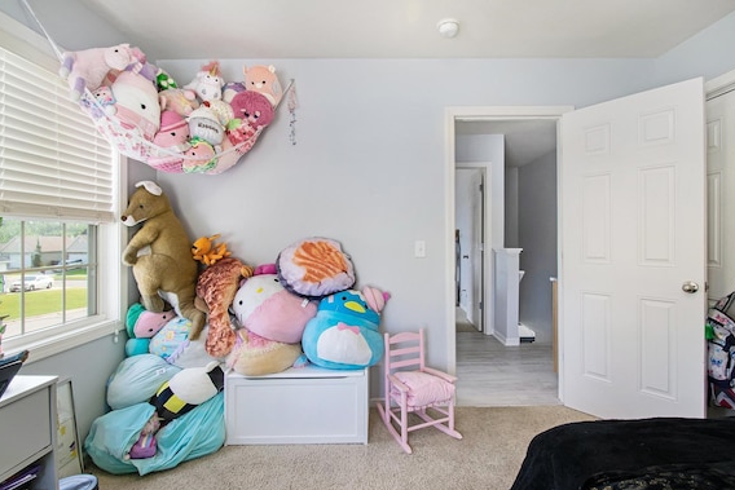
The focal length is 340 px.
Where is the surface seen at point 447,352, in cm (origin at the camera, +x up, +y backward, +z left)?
(-75, -235, -55)

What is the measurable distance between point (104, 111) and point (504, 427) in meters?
2.82

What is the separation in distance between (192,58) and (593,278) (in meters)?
3.02

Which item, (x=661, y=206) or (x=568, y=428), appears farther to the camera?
(x=661, y=206)

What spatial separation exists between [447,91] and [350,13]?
82 cm

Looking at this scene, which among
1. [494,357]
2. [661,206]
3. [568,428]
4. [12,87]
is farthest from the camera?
[494,357]

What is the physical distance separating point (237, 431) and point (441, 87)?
2499 millimetres

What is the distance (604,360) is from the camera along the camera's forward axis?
2.16 meters

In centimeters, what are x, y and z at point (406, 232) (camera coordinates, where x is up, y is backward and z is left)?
(8, -236, -27)

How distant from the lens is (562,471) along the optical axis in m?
0.95

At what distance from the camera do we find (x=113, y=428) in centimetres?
169

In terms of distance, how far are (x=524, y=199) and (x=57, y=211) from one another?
524cm

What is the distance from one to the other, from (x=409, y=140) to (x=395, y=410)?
1.81 metres

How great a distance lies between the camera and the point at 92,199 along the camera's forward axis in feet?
6.19

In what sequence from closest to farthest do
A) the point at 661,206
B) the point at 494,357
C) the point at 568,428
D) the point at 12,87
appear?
the point at 568,428, the point at 12,87, the point at 661,206, the point at 494,357

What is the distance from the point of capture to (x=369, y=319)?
6.91 feet

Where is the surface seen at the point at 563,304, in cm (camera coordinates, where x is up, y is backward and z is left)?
(-42, -235, -135)

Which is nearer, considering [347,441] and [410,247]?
[347,441]

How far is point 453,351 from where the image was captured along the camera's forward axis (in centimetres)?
236

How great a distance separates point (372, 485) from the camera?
158 centimetres

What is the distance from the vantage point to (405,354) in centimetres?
237

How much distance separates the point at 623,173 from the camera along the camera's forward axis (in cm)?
211

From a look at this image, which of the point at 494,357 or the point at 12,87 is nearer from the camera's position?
the point at 12,87
